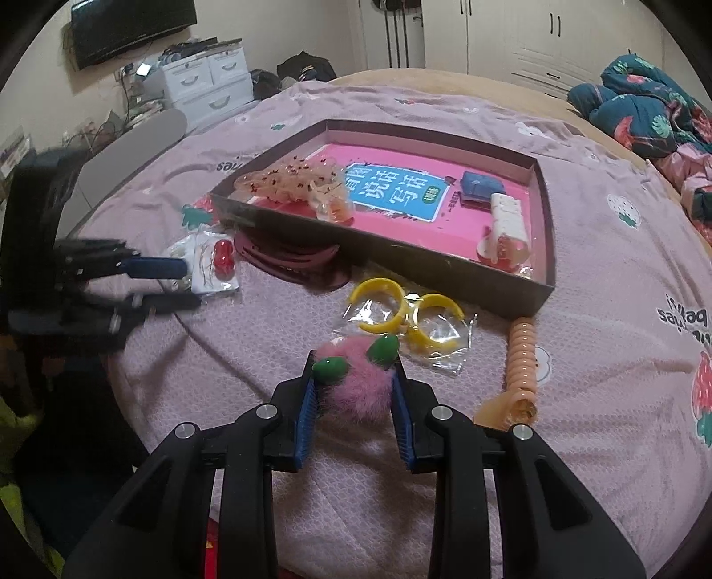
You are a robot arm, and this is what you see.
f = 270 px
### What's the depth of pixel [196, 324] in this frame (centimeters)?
about 17.9 cm

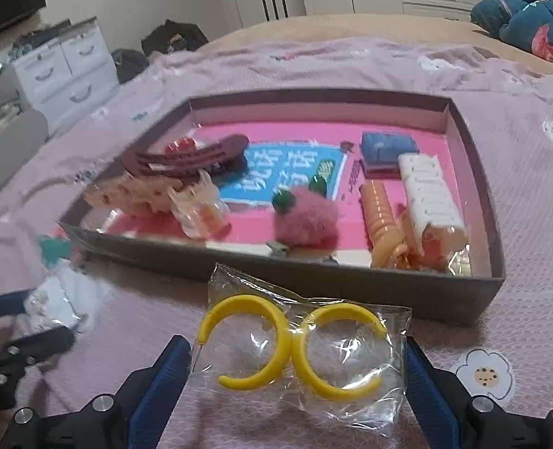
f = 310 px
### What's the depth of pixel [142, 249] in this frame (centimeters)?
about 17.2 cm

